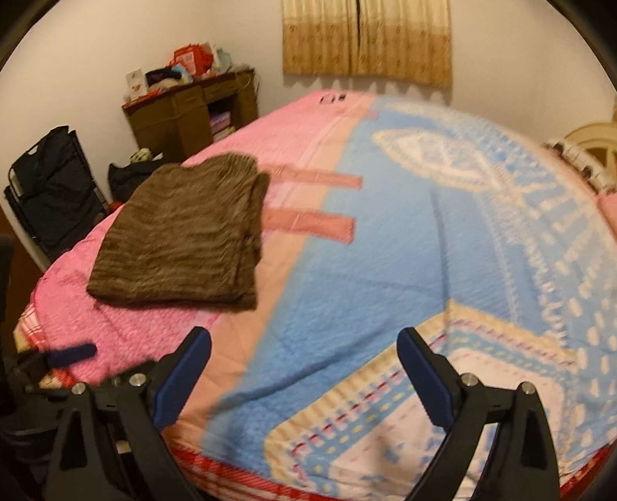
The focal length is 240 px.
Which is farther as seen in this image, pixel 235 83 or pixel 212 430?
pixel 235 83

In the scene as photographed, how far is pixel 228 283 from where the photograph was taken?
0.20 metres

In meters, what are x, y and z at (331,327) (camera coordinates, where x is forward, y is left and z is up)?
(0.190, -0.019, -0.063)

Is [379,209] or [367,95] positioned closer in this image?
[379,209]

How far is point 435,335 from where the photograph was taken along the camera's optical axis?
0.17 m

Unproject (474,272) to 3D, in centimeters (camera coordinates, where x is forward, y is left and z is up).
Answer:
(21.5, -18.1, -2.1)

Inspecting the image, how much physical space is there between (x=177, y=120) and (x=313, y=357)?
5.522ft

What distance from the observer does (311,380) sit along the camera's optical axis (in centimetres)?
16.2

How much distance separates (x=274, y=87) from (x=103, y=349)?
8.171 ft

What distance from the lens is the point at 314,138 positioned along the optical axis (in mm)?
474

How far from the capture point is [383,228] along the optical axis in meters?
0.27

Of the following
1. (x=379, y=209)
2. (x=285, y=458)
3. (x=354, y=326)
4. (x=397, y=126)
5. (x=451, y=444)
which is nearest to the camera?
(x=451, y=444)

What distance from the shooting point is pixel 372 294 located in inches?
8.22

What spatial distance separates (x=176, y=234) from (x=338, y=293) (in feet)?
0.61

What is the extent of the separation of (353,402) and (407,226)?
205 mm

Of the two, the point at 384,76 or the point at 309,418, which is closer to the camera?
the point at 309,418

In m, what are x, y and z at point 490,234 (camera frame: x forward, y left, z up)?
(0.256, -0.246, 0.026)

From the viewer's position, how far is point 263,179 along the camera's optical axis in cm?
33.8

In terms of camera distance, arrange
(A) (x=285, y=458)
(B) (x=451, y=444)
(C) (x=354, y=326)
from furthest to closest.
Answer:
(C) (x=354, y=326) → (A) (x=285, y=458) → (B) (x=451, y=444)

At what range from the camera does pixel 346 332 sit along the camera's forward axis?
185 mm

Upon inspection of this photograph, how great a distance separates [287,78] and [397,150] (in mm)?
2074

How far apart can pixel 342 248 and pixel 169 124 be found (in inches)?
65.55

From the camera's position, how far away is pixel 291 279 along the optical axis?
8.91 inches
